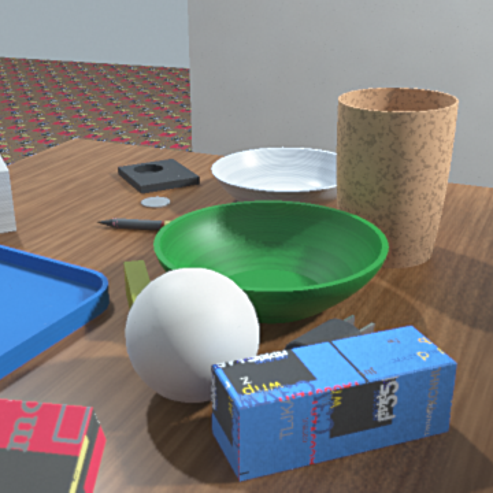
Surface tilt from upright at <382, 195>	3 deg
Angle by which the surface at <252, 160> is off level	57 deg
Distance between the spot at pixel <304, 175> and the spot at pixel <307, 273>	19.3 cm
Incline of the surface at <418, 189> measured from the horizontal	87 deg
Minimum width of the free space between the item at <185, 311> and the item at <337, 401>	0.4 cm
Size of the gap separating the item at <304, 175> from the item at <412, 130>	2.5 cm
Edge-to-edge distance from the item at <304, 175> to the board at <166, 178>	3.8 cm
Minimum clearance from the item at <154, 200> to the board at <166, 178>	1.8 cm
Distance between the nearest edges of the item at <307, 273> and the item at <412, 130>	0.7 cm
